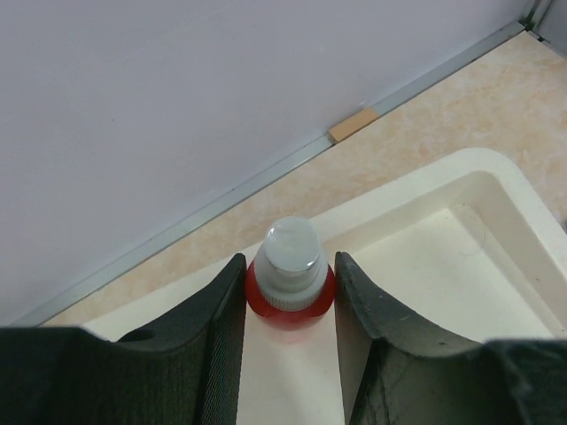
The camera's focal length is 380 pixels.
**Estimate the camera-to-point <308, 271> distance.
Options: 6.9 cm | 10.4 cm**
10.4 cm

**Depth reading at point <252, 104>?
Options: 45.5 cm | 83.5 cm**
45.5 cm

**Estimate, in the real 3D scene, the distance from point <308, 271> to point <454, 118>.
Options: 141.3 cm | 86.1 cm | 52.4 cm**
52.4 cm

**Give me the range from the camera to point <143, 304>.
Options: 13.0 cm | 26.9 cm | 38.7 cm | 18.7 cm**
18.7 cm

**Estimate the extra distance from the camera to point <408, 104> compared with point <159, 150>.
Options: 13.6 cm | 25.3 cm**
13.6 cm

